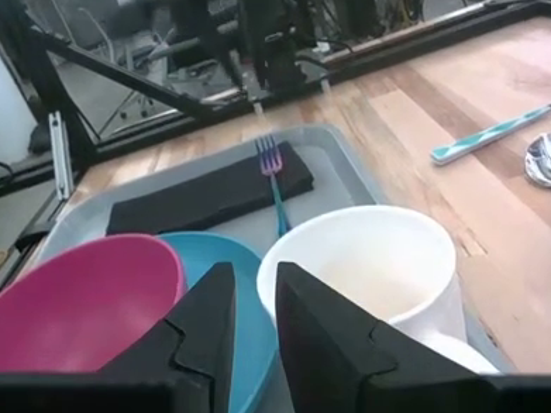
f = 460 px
(1) Range to point (237,99), in inches? A rough figure will do.
Solution: About 29 inches from the camera.
(2) how far away is point (176,284) from the camera in this shot
(in inches) A rough figure will do.
Solution: Roughly 11 inches.
(3) Please compute the straight-line distance between point (347,353) and point (176,284). (in inches) A rough figure will do.
Solution: My estimate is 9 inches.
(4) Camera-to-point (11,292) range, in inches? A rough figure will do.
Solution: Around 11 inches.
